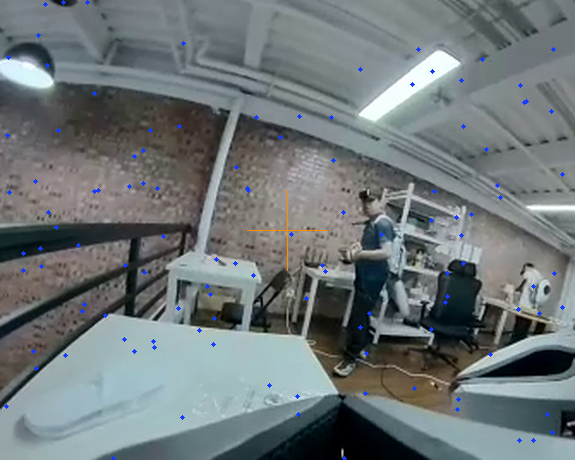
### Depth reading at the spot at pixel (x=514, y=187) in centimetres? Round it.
About 371 cm

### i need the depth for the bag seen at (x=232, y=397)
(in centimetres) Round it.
About 44 cm

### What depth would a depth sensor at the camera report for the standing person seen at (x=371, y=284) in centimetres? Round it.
About 210 cm

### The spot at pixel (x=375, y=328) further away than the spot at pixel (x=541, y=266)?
No

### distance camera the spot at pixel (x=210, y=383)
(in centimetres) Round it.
About 47 cm

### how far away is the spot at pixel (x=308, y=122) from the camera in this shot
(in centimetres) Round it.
About 320 cm

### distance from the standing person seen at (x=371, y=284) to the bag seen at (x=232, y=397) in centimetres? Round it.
About 186 cm

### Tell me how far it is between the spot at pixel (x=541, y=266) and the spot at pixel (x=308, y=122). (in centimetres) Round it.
About 578 cm

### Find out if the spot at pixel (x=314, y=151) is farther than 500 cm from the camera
No

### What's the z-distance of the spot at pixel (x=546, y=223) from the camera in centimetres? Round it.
About 360 cm

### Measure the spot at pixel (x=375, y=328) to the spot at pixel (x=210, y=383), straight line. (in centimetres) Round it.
About 276 cm

